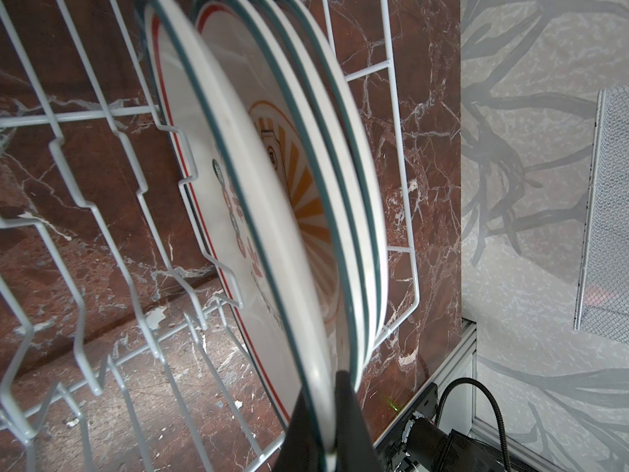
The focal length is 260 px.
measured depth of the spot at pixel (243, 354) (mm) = 271
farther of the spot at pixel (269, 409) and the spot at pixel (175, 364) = spot at pixel (269, 409)
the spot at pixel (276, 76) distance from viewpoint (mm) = 68
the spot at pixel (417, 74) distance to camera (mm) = 402
